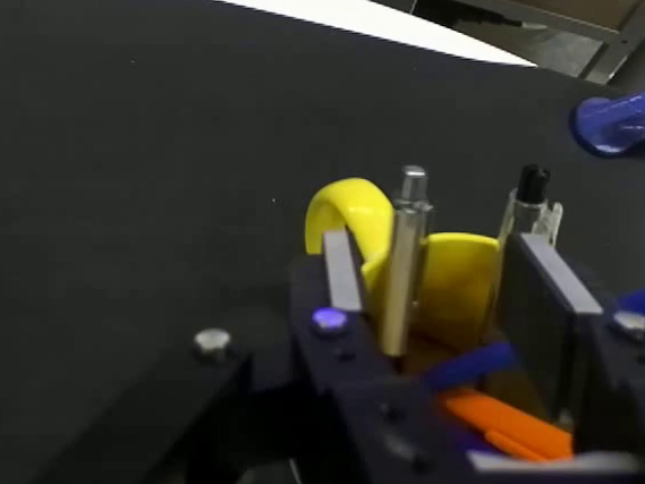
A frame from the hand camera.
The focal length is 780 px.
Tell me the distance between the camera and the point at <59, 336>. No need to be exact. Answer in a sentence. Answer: It's roughly 29 cm from the lens.
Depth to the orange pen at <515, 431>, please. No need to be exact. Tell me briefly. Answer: Roughly 21 cm from the viewpoint.
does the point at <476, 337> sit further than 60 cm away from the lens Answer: Nope
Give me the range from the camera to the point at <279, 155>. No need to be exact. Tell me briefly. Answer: 34 cm from the camera.
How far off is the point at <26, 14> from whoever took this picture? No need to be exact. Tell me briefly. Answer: Approximately 35 cm.
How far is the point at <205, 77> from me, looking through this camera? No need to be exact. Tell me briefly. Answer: Approximately 35 cm.
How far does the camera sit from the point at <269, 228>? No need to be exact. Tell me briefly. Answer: 32 cm from the camera.
